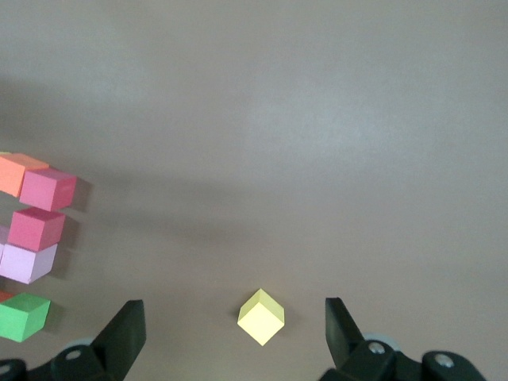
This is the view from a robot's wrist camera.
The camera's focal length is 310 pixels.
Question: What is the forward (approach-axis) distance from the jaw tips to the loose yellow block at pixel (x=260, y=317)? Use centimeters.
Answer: 36.9

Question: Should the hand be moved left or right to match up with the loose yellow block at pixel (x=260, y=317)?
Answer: right

